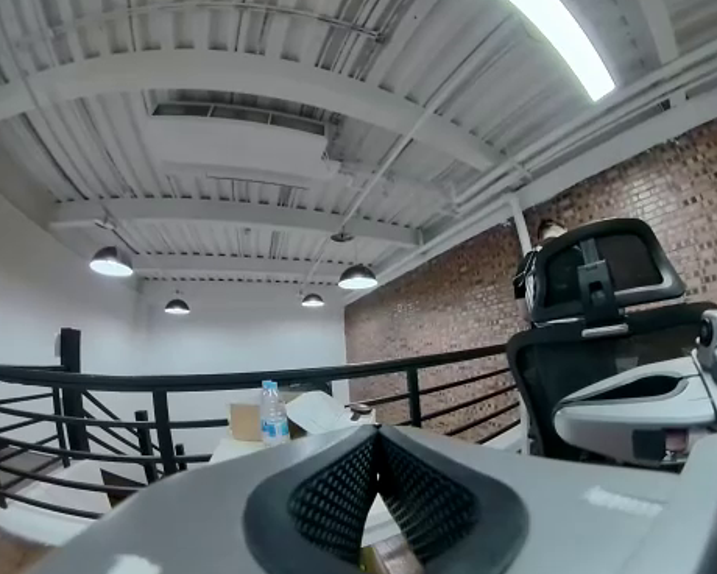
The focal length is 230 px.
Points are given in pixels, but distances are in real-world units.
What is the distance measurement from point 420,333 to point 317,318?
10.290 ft

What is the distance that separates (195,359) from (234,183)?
4.169 meters

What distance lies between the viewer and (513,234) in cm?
235.6

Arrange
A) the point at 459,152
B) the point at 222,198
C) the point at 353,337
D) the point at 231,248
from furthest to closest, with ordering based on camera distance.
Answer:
1. the point at 353,337
2. the point at 231,248
3. the point at 222,198
4. the point at 459,152

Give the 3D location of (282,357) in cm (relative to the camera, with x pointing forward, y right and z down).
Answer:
(543.6, -185.3, 170.0)

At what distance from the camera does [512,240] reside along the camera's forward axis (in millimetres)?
2373

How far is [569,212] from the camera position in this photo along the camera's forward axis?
1.764 meters

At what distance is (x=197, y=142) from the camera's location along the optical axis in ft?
5.091

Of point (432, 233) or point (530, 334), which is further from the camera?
point (432, 233)

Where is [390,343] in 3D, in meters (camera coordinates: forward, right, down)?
(4.545, 0.632, 1.133)

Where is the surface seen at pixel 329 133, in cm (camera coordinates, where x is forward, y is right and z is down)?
(201.2, -28.0, -143.2)

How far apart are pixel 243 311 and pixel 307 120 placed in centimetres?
473.8

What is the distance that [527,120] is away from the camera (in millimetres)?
1706

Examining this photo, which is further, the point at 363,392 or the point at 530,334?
the point at 363,392

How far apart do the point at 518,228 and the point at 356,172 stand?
1777mm

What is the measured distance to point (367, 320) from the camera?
5492 millimetres

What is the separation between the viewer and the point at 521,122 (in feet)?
5.741

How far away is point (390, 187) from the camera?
2510mm

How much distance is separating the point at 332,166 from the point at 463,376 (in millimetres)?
2951

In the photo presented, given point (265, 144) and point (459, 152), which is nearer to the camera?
point (265, 144)

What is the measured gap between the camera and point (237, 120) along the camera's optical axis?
148.3 centimetres

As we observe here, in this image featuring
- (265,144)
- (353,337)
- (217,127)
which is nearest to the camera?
(217,127)

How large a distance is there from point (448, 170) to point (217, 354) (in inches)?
223.64
